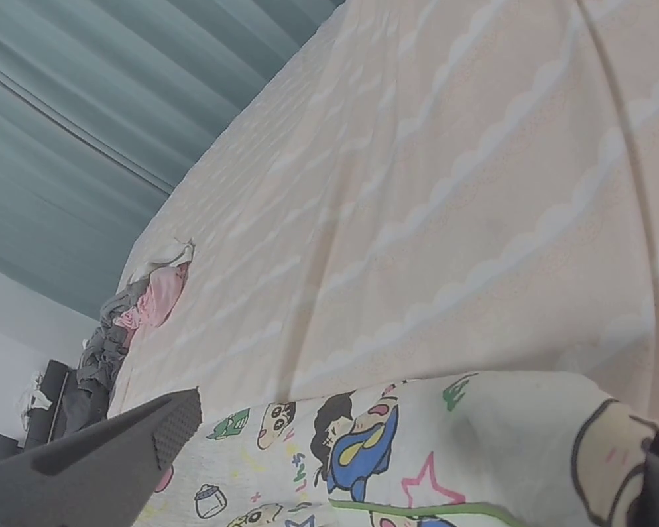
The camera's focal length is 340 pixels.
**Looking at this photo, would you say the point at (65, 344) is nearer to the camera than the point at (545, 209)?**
nope

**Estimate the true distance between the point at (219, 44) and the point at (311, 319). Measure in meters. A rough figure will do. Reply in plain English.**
Roughly 1.4 m in a straight line.

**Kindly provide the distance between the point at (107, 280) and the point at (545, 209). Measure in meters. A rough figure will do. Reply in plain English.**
2.7 m or so.

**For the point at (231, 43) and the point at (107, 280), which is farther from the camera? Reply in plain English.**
The point at (107, 280) lies farther out.

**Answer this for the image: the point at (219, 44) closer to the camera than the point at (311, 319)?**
nope

